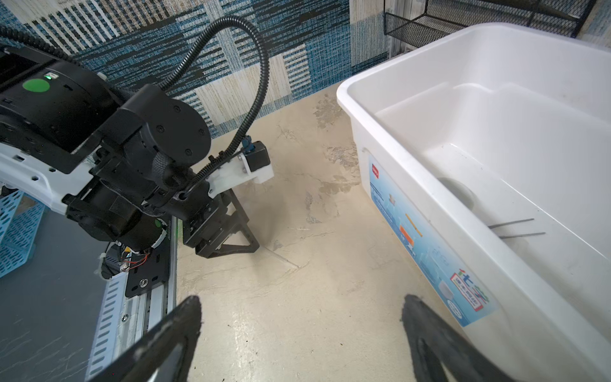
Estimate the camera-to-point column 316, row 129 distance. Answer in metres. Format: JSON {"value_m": 0.516}
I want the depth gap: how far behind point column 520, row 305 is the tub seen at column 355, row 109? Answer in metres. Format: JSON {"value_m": 0.119}
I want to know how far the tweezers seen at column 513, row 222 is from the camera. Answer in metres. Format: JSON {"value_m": 0.289}
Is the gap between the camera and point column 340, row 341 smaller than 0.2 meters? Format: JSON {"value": false}
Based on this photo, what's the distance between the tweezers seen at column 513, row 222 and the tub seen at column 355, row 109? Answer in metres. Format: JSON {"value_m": 0.262}
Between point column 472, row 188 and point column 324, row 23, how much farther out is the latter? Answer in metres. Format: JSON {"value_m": 0.250}
